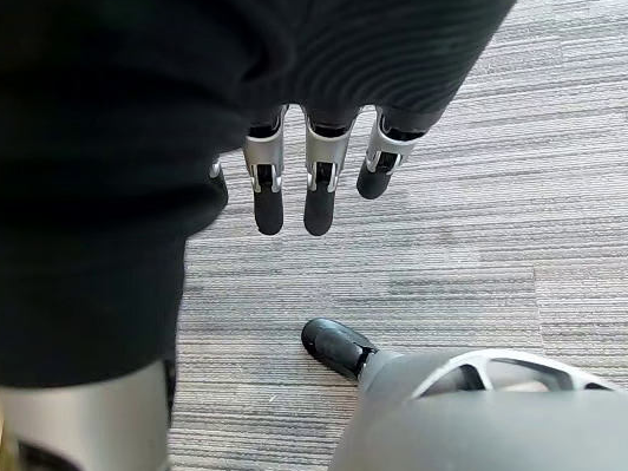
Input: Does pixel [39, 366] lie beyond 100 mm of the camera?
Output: no
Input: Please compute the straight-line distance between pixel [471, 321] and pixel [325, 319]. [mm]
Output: 205 mm
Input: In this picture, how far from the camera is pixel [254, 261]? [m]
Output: That's 0.588 m.
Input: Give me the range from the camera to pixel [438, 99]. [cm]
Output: Approximately 8.7 cm.
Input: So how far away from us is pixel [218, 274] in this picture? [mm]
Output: Somewhere near 595 mm.
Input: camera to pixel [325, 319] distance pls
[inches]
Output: Depth: 21.2 in.
